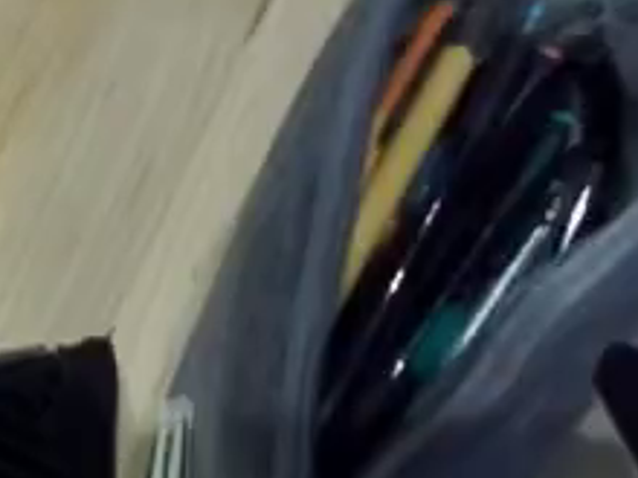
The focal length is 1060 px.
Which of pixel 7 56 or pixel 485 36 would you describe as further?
pixel 7 56

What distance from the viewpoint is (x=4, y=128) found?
12.96 inches

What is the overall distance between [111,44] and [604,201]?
0.513ft

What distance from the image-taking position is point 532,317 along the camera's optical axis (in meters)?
0.249

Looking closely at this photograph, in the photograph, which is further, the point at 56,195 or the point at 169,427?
the point at 56,195

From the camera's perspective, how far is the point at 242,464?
239 millimetres

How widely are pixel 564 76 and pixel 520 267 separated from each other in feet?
0.194

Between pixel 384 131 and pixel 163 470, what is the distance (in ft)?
0.364

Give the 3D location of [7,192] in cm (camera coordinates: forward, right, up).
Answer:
(32.3, -9.8, 1.5)

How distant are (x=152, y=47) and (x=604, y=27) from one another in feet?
0.439

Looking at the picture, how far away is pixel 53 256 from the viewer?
0.319 m

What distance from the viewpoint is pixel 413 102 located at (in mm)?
301

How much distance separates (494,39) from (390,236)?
6.4cm

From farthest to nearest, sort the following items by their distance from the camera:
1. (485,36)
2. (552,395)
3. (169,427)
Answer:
1. (485,36)
2. (169,427)
3. (552,395)

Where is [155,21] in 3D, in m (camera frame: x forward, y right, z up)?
(0.345, -0.054, 0.071)

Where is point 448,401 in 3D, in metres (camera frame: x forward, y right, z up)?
(0.250, 0.029, -0.037)

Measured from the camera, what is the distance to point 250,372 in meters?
0.245

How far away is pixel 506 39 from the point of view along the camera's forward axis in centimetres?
30.9

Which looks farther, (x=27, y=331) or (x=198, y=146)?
(x=198, y=146)

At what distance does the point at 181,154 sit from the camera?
333 mm

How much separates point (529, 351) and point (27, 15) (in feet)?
0.644

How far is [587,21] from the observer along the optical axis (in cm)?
31.8

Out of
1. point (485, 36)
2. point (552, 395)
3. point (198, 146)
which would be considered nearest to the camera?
point (552, 395)
